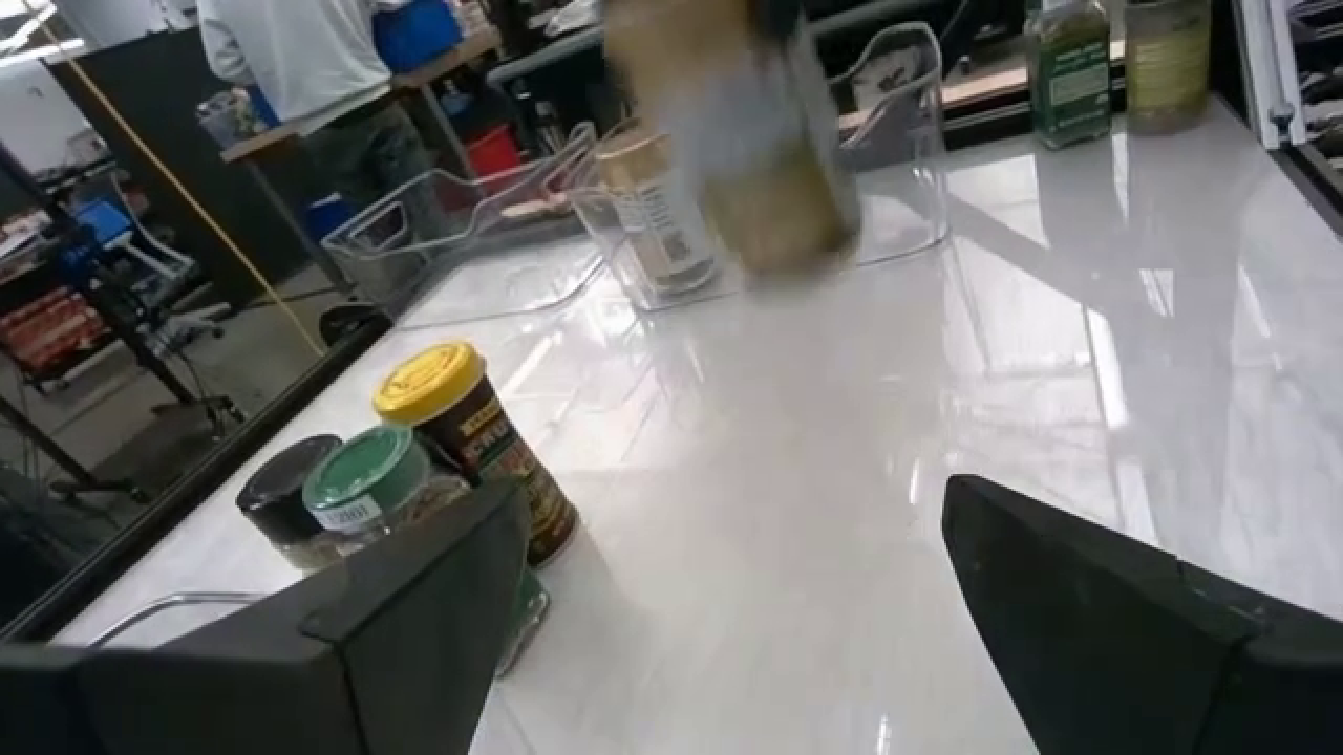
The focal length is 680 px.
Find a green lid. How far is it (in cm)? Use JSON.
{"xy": [366, 479], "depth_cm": 23.7}
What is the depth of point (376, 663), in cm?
6.3
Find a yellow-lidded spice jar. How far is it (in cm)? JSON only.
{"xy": [435, 397], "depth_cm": 28.1}
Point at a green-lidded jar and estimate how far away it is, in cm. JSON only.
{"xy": [1075, 63], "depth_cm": 46.6}
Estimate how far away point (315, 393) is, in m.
0.65
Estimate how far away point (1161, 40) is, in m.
0.44
